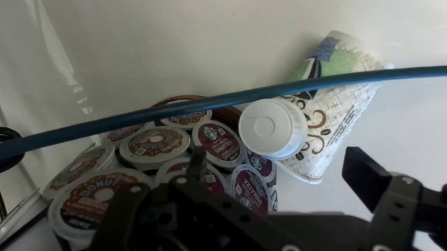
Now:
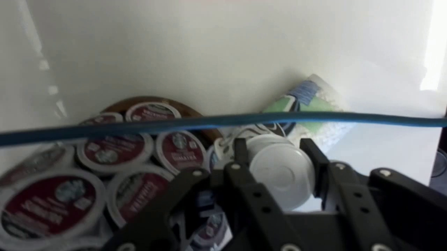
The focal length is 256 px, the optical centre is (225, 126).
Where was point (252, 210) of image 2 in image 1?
on the gripper
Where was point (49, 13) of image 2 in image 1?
[77, 34]
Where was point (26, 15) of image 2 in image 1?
[59, 40]
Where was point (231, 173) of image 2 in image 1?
on the gripper
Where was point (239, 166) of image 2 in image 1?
on the gripper
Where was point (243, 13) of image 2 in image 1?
out of view
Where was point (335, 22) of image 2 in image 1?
out of view
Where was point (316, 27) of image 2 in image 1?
out of view
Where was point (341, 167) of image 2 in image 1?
on the gripper
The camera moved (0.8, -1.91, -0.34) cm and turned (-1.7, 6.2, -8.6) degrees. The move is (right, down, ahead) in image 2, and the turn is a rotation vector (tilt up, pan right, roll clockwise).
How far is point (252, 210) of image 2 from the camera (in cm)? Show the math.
Match in image 1: it moves with the camera, so can't triangulate
Depth ≈ 8.8 cm
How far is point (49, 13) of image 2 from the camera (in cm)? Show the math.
Match in image 1: (77, 34)
Lens distortion: small
With the camera's turn undone = (77, 34) rotated by (1.7, -6.2, 8.6) degrees = (53, -7)
Disparity in y = -7 - 13 = -20 px
Pixels from centre = -7 - 126 = -133 px
Depth = (focal length × move down - pixels from centre × move ahead) / disparity = (256 × (-1.91) - (-133) × (-0.34)) / (-20) = (-488.96 - 45.22) / (-20) = -534.18 / (-20) = 26.7 cm
